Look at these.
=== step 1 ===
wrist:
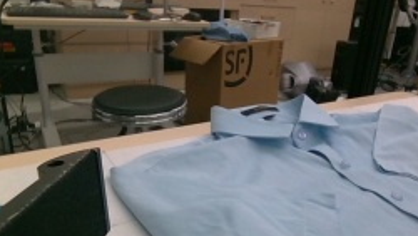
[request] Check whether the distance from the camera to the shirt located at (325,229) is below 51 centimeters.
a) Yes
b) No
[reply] a
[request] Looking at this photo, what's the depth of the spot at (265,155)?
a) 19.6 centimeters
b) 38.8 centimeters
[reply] b
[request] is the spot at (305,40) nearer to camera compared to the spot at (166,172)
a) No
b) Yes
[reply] a
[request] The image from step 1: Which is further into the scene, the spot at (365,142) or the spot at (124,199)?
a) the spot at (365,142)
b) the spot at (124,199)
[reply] a
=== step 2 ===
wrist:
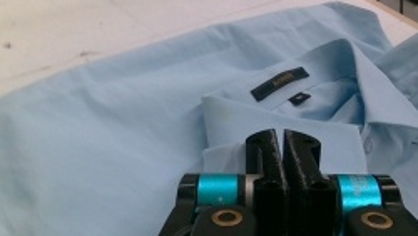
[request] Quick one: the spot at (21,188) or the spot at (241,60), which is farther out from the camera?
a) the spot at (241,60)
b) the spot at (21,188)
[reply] a
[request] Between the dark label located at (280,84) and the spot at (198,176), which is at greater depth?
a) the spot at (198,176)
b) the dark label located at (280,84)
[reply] b
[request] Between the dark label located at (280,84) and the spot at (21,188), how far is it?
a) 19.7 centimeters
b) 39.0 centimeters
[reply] a
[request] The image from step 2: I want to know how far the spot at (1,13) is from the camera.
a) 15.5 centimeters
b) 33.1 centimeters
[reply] b
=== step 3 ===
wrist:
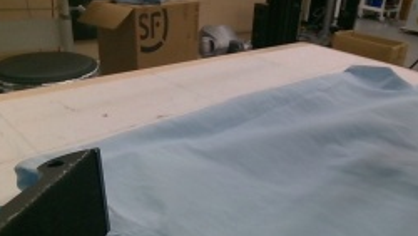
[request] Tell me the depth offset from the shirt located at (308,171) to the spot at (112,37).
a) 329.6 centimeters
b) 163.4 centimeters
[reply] b
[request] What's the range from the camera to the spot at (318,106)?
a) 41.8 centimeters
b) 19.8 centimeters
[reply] a
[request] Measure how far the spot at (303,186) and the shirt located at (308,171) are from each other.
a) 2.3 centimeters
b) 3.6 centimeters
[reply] a
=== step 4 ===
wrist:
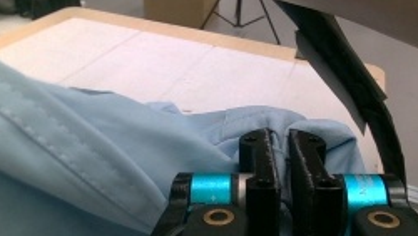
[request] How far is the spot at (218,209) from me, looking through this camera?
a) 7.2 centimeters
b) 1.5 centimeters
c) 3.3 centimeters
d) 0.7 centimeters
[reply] a
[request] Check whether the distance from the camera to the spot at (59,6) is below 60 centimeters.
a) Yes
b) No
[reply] b
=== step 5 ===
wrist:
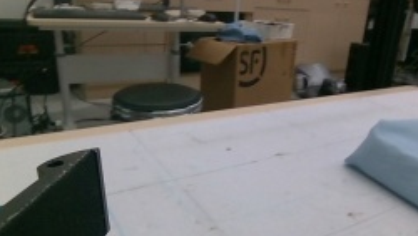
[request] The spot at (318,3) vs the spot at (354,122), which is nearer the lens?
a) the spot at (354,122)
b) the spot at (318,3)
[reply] a
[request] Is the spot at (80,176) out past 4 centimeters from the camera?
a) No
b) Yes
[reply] b
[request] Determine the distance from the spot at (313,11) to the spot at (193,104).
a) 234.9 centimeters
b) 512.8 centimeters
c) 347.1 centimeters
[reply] a
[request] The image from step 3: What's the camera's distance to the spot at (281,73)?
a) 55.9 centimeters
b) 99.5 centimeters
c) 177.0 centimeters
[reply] a
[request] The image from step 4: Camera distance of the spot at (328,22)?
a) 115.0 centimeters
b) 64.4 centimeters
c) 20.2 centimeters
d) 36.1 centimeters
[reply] c
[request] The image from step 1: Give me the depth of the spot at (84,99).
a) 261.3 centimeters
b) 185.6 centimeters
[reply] a
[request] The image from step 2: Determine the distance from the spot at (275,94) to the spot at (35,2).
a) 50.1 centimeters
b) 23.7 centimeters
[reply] b
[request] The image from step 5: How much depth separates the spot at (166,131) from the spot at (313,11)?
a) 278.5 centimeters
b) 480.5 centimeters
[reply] a
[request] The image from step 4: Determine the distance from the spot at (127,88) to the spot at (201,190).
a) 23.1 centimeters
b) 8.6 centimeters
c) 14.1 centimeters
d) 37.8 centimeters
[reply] d
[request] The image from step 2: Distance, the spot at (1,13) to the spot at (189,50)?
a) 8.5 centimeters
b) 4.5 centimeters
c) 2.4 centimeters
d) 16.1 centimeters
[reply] d
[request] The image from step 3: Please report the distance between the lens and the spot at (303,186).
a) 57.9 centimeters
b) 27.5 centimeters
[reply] b
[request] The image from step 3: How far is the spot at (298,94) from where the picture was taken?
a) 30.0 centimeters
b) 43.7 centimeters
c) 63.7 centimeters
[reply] b
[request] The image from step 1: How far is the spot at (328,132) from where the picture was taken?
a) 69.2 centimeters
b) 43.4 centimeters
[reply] b
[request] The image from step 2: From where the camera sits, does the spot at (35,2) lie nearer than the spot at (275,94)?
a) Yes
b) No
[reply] b
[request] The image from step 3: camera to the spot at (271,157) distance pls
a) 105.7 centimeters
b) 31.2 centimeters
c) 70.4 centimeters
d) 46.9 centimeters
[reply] b
